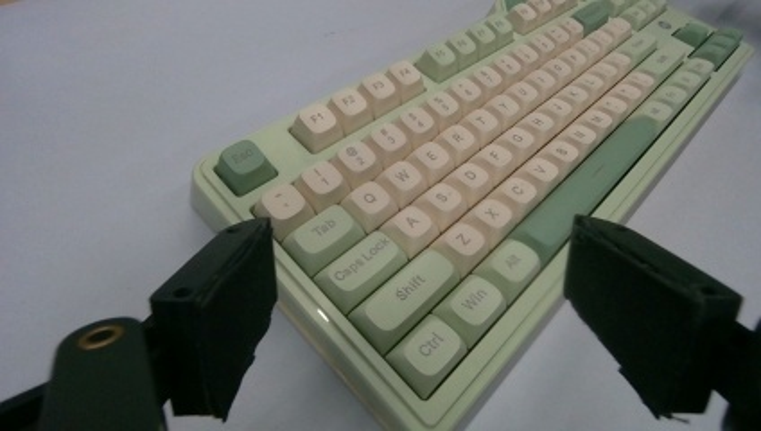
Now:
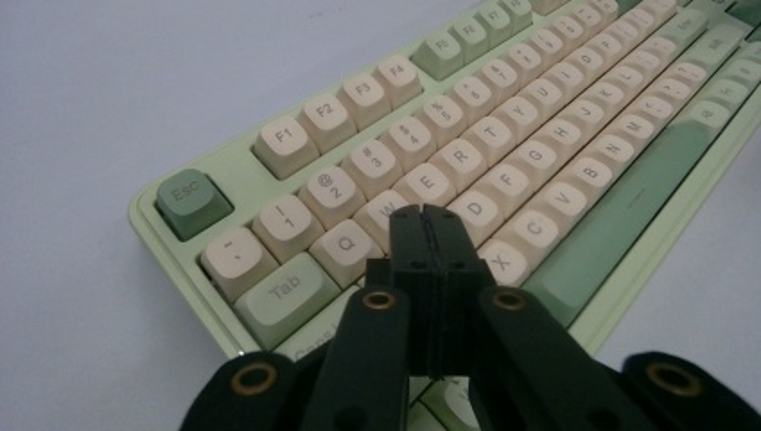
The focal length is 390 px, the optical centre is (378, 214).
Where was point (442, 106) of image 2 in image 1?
[442, 100]
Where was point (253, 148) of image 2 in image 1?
[291, 129]
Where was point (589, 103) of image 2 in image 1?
[560, 101]
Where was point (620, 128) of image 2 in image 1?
[585, 120]
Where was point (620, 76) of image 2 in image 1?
[585, 81]
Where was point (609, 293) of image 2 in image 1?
hidden
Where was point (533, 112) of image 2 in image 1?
[516, 106]
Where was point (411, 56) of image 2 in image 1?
[415, 63]
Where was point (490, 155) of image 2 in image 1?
[482, 137]
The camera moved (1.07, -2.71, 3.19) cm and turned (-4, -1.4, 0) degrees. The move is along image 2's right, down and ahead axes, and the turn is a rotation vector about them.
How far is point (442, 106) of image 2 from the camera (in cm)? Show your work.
Same point in image 1: (442, 100)
Lens distortion: small
Corrected for the turn = (442, 100) rotated by (4, 1.4, 0) degrees = (453, 69)
Parallax in y = 69 - 106 = -37 px
Pixels from centre = 69 - 214 = -145 px
Depth = (focal length * move down - pixels from centre * move ahead) / parallax = (390 * (-2.71) - (-145) * 3.19) / (-37) = (-1056.9 - (-462.55)) / (-37) = -594.35 / (-37) = 16.1 cm
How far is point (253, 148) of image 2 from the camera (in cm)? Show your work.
Same point in image 1: (291, 129)
Lens distortion: small
Corrected for the turn = (291, 129) rotated by (4, 1.4, 0) degrees = (299, 101)
Parallax in y = 101 - 148 = -47 px
Pixels from centre = 101 - 214 = -113 px
Depth = (focal length * move down - pixels from centre * move ahead) / parallax = (390 * (-2.71) - (-113) * 3.19) / (-47) = (-1056.9 - (-360.47)) / (-47) = -696.43 / (-47) = 14.8 cm
